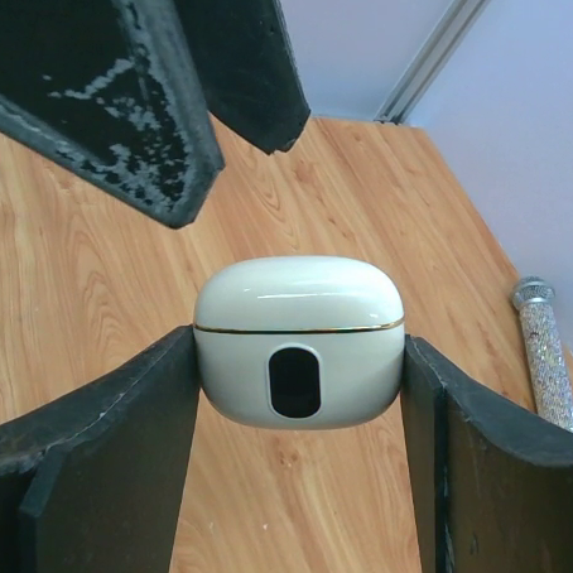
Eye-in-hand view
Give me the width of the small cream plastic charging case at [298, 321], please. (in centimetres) Approximately 5 centimetres.
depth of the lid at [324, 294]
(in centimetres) Somewhere near 13 centimetres.
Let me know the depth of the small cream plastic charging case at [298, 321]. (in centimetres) Roughly 13 centimetres from the viewpoint.
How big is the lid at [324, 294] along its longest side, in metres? 0.05 metres, roughly.
